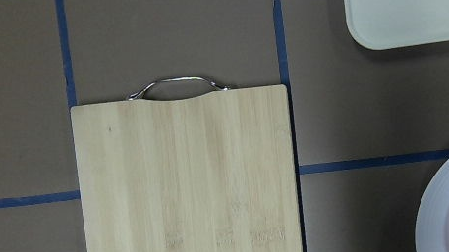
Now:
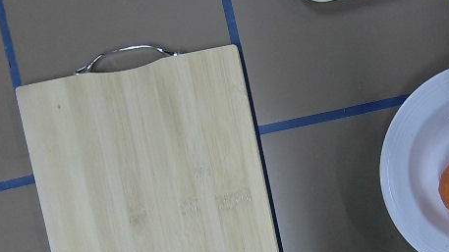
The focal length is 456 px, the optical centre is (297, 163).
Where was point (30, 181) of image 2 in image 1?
[76, 197]
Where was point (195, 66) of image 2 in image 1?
[243, 102]
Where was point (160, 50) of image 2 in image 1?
[211, 83]
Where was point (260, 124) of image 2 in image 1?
[301, 163]
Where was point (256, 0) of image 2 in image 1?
[310, 42]
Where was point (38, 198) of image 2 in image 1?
[81, 213]
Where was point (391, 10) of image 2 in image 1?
[444, 64]
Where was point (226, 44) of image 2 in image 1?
[276, 83]
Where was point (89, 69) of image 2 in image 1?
[142, 95]
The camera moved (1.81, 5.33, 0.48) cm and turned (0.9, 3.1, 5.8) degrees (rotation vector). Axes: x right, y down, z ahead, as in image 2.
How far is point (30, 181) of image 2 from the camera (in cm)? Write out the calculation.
Match in image 1: (76, 197)
Lens distortion: small
Without the rotation = (76, 197) rotated by (-0.9, -3.1, -5.8) degrees = (49, 229)
Shift in y = 229 - 181 = 48 px
Pixels from centre = 229 - 163 = 66 px
Depth = (focal length * move down - pixels from centre * move ahead) / shift = (456 * 5.33 - 66 * 0.48) / 48 = (2430.48 - 31.68) / 48 = 2398.8 / 48 = 50.0 cm
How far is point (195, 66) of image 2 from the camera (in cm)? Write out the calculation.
Match in image 1: (243, 102)
Lens distortion: small
Without the rotation = (243, 102) rotated by (-0.9, -3.1, -5.8) degrees = (212, 116)
Shift in y = 116 - 66 = 50 px
Pixels from centre = 116 - 163 = -47 px
Depth = (focal length * move down - pixels from centre * move ahead) / shift = (456 * 5.33 - (-47) * 0.48) / 50 = (2430.48 - (-22.56)) / 50 = 2453.04 / 50 = 49.1 cm
